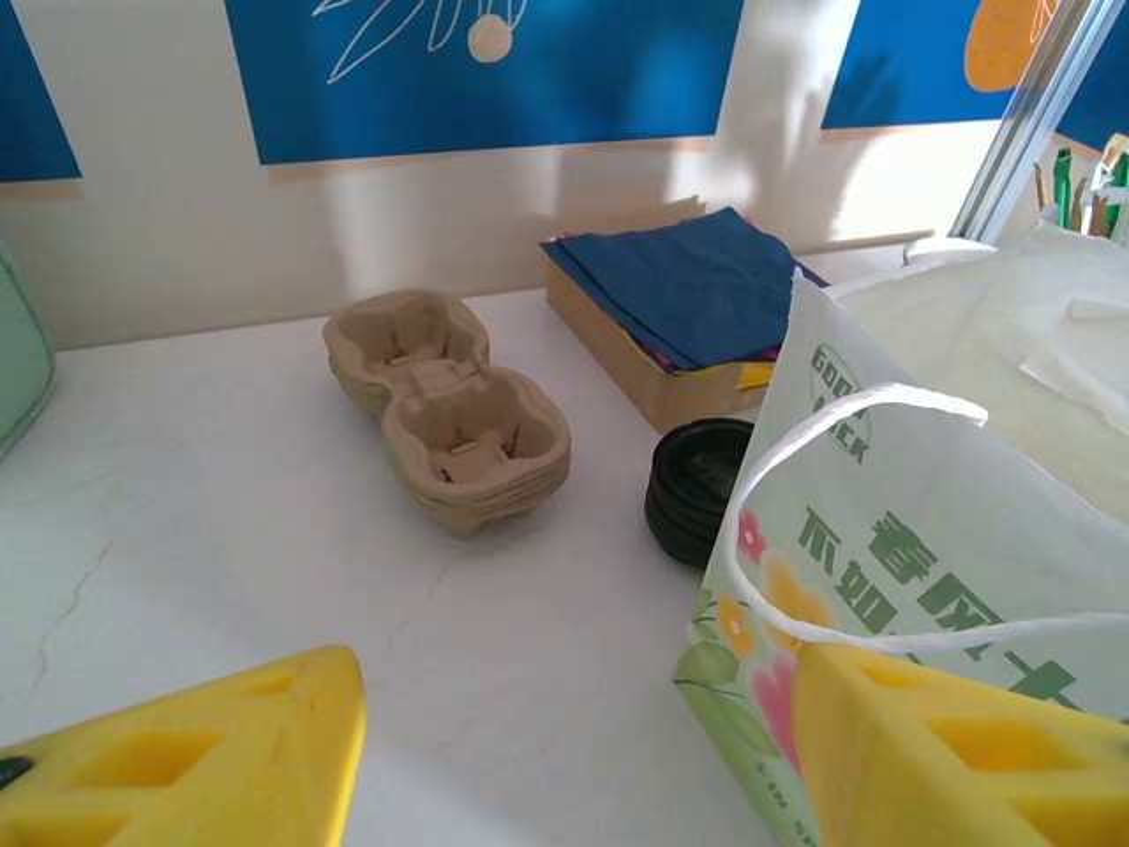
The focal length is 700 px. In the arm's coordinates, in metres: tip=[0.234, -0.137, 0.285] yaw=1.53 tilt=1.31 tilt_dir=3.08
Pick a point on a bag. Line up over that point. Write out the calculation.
Bag: at (904, 521)
Going straight down, the gripper lands: below the image
Gap right in the image ≈ 0.097 m
Gap up in the image ≈ 0.081 m
Image right, in the arm's axes = (cos(yaw), sin(yaw)) = (cos(1.53), sin(1.53)) = (0.041, 0.999)
Image up, in the arm's axes = (-sin(yaw), cos(yaw)) = (-0.999, 0.041)
Move = gap right · image right + gap up · image up = 0.097 · (0.041, 0.999) + 0.081 · (-0.999, 0.041) = (-0.077, 0.100) m
Target = tip + move = (0.234, -0.137) + (-0.077, 0.100) = (0.157, -0.037) m
Distance to move = √((-0.077)² + 0.100²) = 0.126 m
Already lined up (within 0.02 m)? 0.126 ≥ 0.02, so no
